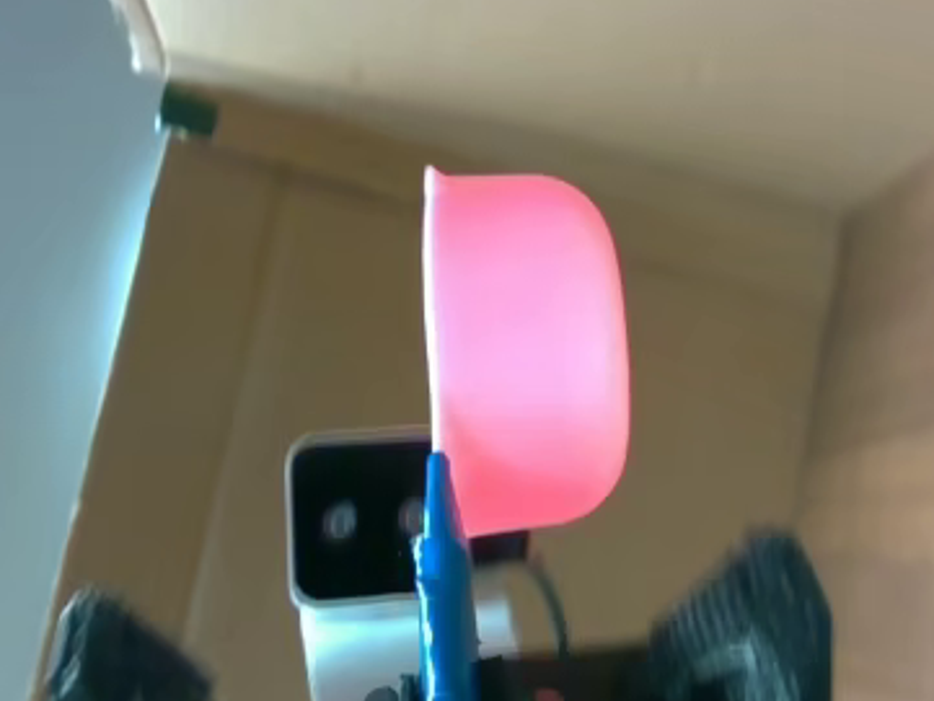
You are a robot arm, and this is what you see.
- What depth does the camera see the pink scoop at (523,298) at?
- Maybe 13 cm.
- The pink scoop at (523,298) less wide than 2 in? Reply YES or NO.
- YES
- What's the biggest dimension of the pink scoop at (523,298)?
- That's around 6 cm.
